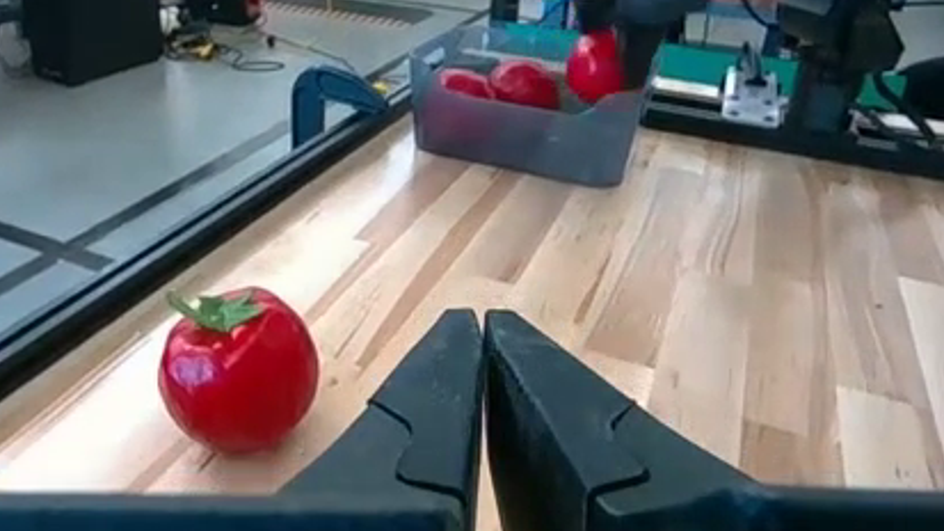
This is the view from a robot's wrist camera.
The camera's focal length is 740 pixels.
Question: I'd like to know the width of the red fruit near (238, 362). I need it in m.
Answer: 0.064

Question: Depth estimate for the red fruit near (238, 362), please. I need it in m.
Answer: 0.292

